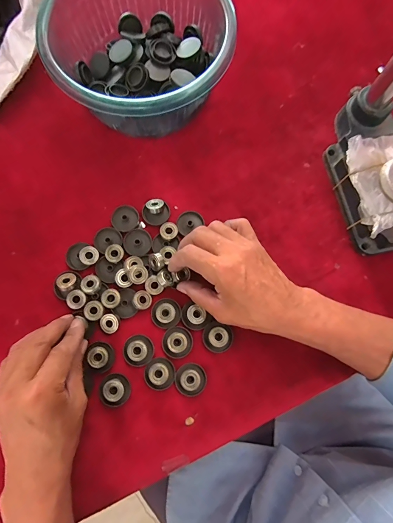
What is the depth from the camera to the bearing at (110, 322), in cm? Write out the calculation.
Opposite edges: (109, 313), (109, 334)
True size across the view ≈ 2.4 cm
Apparent size = 334 − 313 = 21 px
Focal length ≈ 300 px
Depth = focal length × true size ÷ apparent size = 300 × 2.4 ÷ 21 = 34.3 cm
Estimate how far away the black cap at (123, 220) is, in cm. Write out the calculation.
Opposite edges: (111, 219), (139, 219)
True size across the view ≈ 3.4 cm
Apparent size = 139 − 111 = 28 px
Depth = focal length × true size ÷ apparent size = 300 × 3.4 ÷ 28 = 36.4 cm
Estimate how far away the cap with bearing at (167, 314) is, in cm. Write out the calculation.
Opposite edges: (166, 298), (166, 329)
True size across the view ≈ 3.4 cm
Apparent size = 329 − 298 = 31 px
Depth = focal length × true size ÷ apparent size = 300 × 3.4 ÷ 31 = 32.9 cm
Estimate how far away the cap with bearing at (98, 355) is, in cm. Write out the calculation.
Opposite edges: (99, 341), (99, 373)
True size across the view ≈ 3.4 cm
Apparent size = 373 − 341 = 32 px
Depth = focal length × true size ÷ apparent size = 300 × 3.4 ÷ 32 = 31.9 cm
